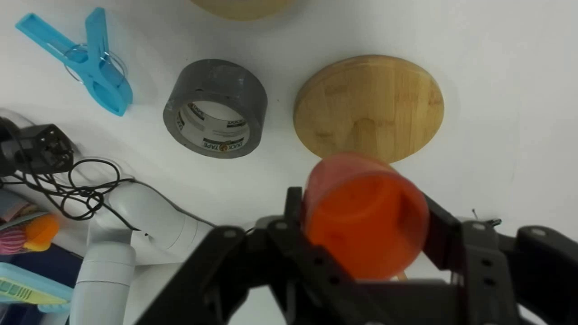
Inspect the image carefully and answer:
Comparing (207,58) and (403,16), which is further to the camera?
(207,58)

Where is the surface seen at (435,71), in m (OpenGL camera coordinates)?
(0.140, 0.089, -0.321)

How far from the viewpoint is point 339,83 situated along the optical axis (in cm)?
31.9

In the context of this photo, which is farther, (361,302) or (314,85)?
(314,85)

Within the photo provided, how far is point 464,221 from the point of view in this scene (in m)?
0.12

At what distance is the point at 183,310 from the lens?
3.29 inches

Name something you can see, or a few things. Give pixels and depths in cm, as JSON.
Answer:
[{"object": "thick tape roll", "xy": [223, 81], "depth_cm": 30.4}, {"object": "V-shaped plastic clip", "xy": [102, 77], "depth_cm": 33.3}, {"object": "squat plastic cup", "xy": [366, 221], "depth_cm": 17.2}]

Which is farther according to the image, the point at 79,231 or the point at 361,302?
the point at 79,231

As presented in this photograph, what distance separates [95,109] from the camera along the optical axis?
406 mm

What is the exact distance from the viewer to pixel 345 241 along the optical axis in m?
0.17

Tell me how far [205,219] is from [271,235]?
52.7 cm

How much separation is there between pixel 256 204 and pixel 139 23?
0.33m

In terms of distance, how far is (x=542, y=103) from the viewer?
1.120 ft

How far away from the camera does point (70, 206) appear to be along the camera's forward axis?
606 mm

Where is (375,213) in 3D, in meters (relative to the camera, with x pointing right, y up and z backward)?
(0.044, -0.026, -0.171)

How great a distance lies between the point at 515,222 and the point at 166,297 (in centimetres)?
59.5

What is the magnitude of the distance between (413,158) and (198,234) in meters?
0.39

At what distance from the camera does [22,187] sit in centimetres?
56.0
